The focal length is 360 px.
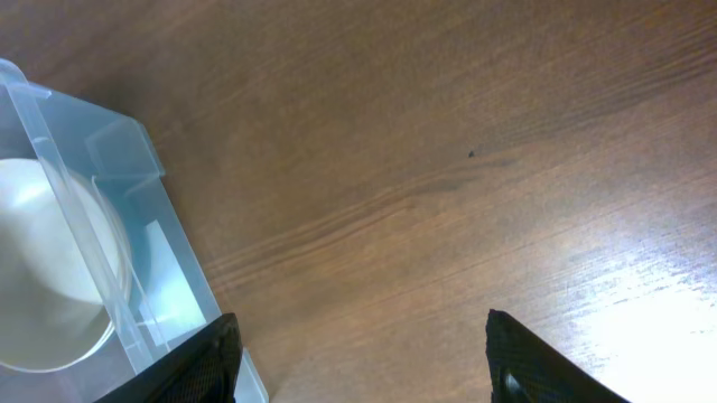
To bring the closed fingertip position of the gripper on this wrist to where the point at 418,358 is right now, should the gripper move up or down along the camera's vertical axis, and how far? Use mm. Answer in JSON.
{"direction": "down", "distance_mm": 118}

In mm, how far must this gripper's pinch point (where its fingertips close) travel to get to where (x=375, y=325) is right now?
275

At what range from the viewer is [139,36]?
38.3 cm

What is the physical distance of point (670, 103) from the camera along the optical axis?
0.30 metres

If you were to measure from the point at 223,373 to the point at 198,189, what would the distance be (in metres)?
0.33

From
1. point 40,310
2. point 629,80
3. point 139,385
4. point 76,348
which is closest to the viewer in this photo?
point 139,385

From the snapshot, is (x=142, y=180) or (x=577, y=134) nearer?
(x=577, y=134)

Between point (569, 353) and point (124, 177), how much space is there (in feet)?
1.50

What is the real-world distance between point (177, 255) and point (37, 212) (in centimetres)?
15.3

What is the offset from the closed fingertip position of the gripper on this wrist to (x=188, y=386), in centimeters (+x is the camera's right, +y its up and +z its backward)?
(-3.2, -0.1, 2.6)

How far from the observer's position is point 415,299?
0.35 meters

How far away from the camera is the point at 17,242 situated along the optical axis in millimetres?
384

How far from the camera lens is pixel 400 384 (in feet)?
1.16

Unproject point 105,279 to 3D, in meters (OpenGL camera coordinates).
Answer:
(-0.181, -0.057, -0.262)

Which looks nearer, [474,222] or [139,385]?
[139,385]

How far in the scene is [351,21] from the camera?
13.53 inches

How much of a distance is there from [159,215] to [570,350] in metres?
0.42

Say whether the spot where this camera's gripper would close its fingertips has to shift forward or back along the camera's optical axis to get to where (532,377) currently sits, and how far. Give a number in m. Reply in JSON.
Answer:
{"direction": "back", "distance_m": 0.026}

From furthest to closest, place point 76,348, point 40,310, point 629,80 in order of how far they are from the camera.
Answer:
1. point 40,310
2. point 76,348
3. point 629,80

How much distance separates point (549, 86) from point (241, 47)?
294 mm

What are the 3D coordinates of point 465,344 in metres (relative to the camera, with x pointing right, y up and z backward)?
(0.104, -0.136, -0.341)

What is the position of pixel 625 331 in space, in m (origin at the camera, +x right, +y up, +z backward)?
(0.237, -0.116, -0.316)

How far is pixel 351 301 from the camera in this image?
358 mm

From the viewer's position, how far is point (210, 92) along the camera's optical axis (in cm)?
37.2

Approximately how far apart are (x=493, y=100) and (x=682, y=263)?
0.693 feet

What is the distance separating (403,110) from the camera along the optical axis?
33.9cm
